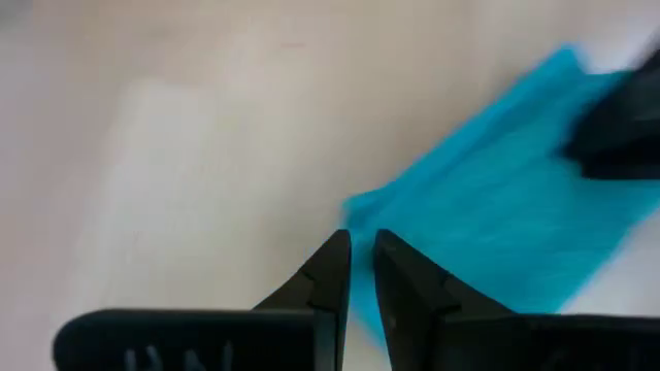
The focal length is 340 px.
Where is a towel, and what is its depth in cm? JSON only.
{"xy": [495, 206], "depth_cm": 14.4}
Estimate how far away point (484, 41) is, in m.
0.161
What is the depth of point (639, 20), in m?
0.182
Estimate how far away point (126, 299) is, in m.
0.116
